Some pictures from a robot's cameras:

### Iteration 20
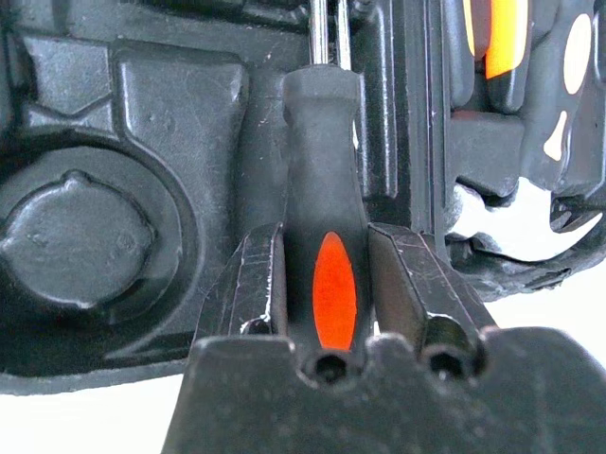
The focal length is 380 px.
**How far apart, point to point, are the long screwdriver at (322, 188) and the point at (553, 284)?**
13.7cm


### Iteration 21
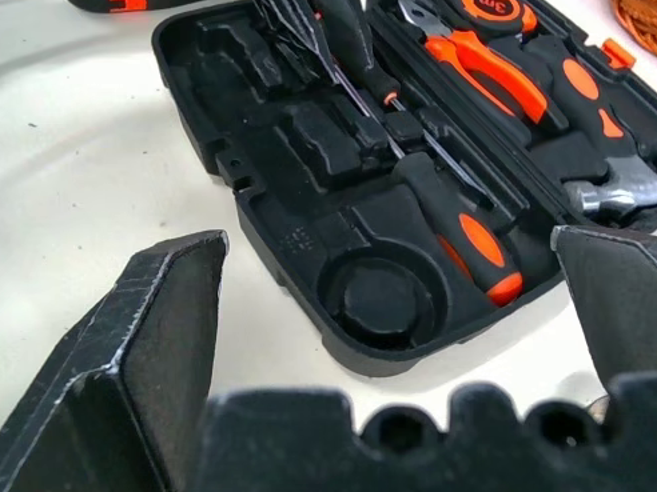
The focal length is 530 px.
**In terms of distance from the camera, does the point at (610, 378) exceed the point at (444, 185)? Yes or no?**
no

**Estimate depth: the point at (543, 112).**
30.2cm

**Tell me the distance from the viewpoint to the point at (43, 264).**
23.2cm

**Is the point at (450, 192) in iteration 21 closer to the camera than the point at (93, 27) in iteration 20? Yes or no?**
no


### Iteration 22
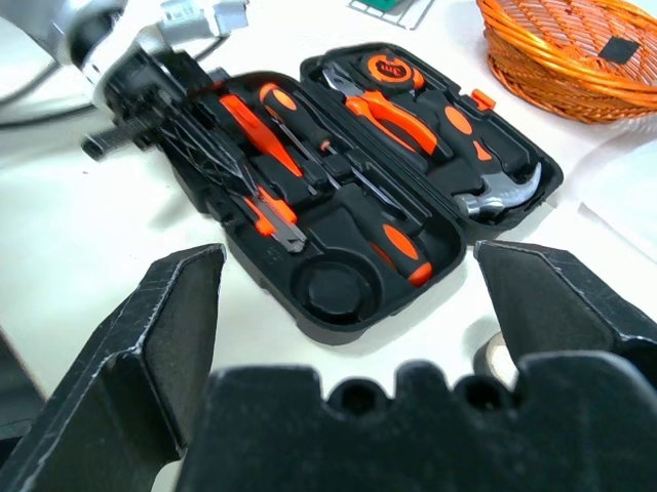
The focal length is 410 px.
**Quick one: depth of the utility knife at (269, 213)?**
27.1cm


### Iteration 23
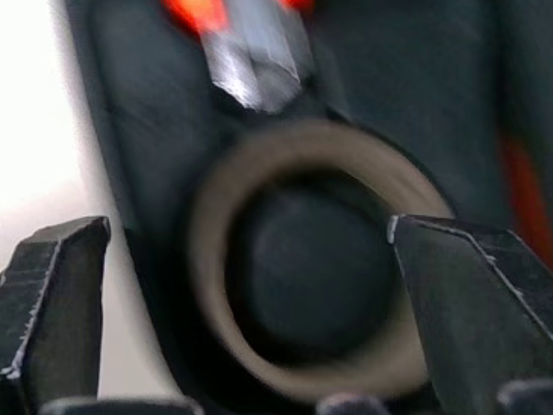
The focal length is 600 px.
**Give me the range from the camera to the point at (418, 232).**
11.0cm


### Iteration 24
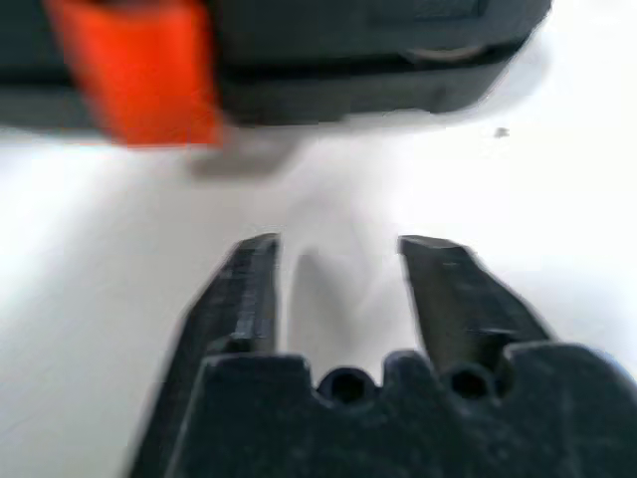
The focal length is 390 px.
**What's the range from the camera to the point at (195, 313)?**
6.9cm


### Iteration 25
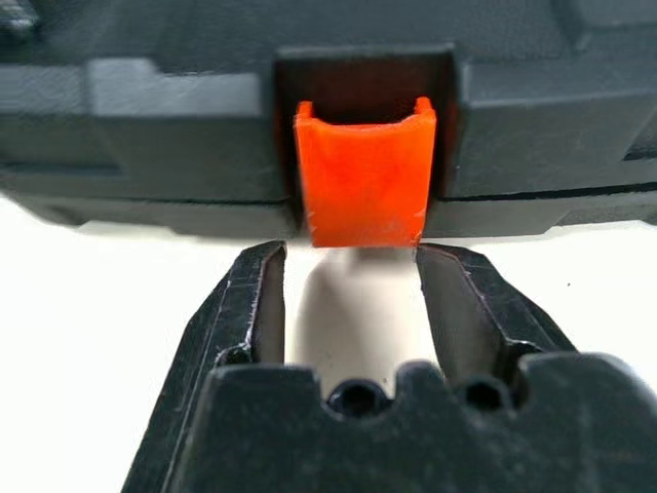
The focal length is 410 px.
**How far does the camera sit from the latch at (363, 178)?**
8.2cm

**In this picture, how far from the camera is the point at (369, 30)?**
7.5cm

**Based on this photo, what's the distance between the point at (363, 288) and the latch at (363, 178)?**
4.8cm

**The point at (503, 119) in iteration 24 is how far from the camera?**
15.2cm

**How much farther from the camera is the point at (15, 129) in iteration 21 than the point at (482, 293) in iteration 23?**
18.9cm

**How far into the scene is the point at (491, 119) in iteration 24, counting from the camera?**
15.2cm

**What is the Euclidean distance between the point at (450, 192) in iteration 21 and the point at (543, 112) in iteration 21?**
9.0cm

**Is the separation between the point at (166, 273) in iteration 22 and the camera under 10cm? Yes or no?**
yes

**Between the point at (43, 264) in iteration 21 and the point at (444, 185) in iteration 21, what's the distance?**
18.9cm

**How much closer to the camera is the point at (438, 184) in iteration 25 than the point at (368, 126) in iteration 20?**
2.8cm

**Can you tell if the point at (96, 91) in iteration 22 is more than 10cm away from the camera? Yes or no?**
yes

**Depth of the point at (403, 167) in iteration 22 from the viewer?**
31.7cm

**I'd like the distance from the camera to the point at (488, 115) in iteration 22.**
37.5cm

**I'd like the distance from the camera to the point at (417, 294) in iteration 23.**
10.8cm

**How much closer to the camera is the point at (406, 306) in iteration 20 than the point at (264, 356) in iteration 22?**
16.8cm

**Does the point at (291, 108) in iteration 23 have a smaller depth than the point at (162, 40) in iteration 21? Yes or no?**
yes

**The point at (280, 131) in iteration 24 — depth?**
14.7cm

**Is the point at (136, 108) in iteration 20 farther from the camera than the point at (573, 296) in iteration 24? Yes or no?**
no

